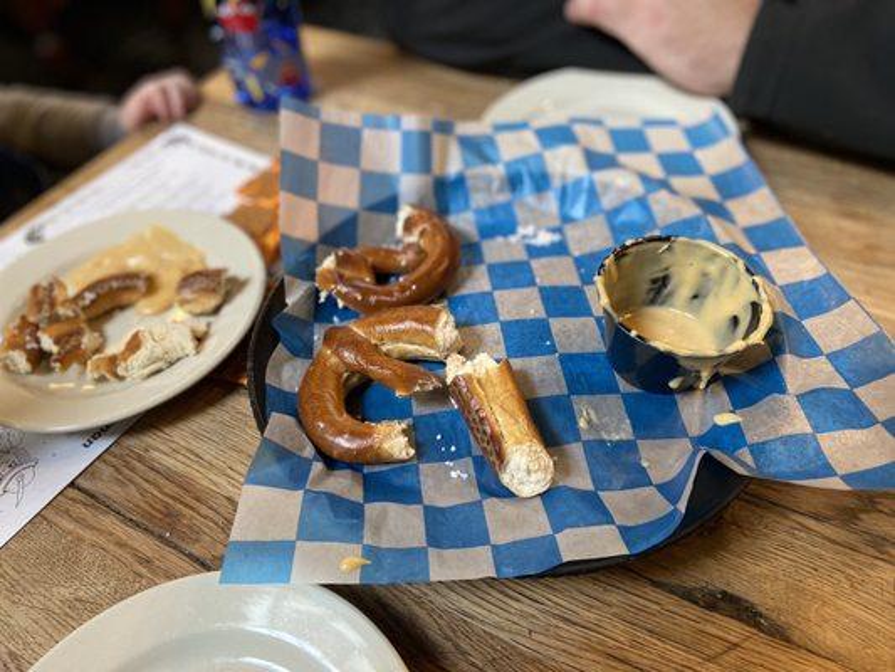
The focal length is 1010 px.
Side to side, the width of the soft pretzel seen at (376, 365) is about 8.5 centimeters.
The estimated distance from the checkered paper liner seen at (551, 348) to the white plate seen at (603, 98) is 24.2 centimeters.
Comparing how far the white plate seen at (603, 98) and the soft pretzel seen at (376, 365) are from the camera, the nearer is the soft pretzel.
The distance from the camera to the checkered paper liner is 49.2 centimeters.
